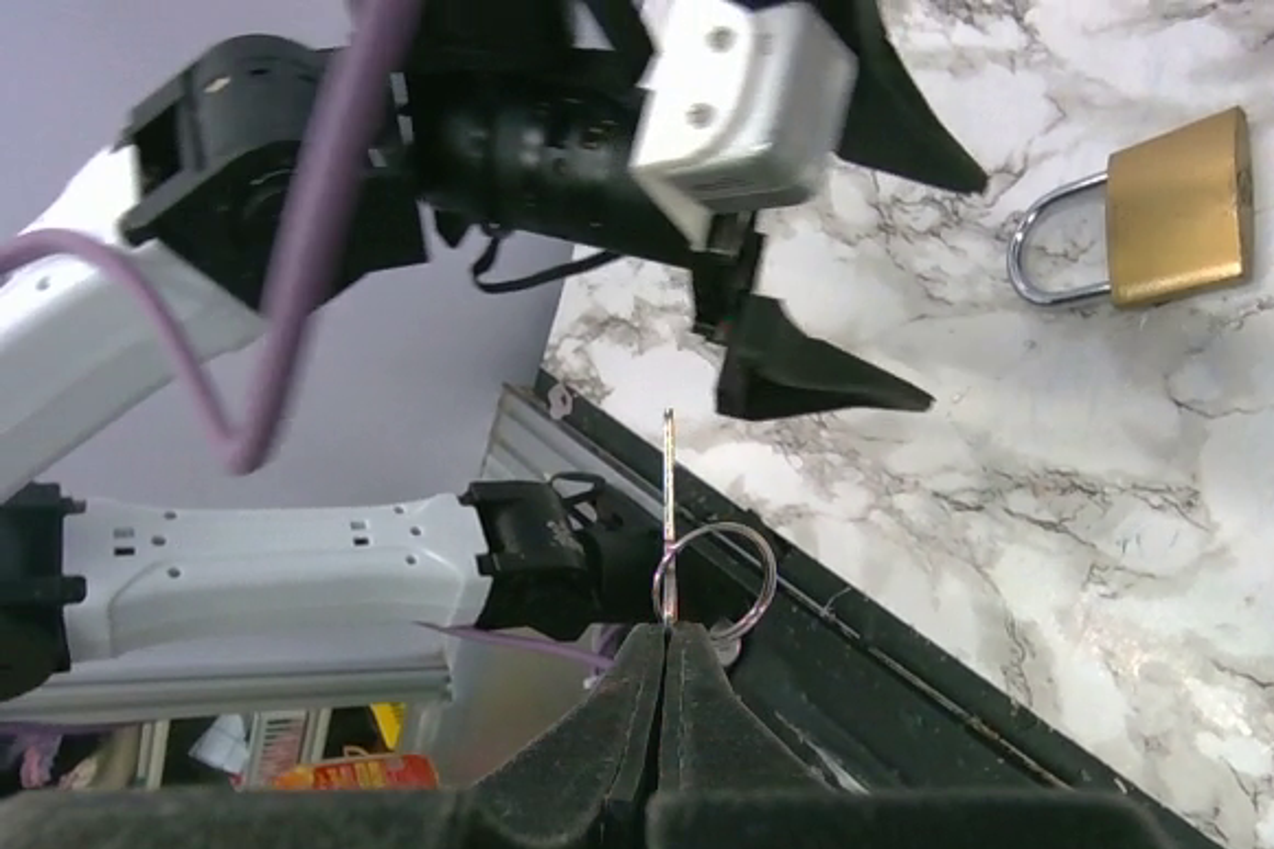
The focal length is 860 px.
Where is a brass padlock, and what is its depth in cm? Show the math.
Location: (1176, 187)
Edge pixels: (1010, 255), (1250, 191)
Size in pixels = √((1250 - 1010)² + (255 - 191)²) = 248 px
True size ≈ 10.4 cm
Distance = focal length · true size / size in pixels = 860 · 10.4 / 248 = 36.1 cm
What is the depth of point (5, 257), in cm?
27.5
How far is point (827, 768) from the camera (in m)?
0.48
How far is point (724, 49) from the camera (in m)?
0.21
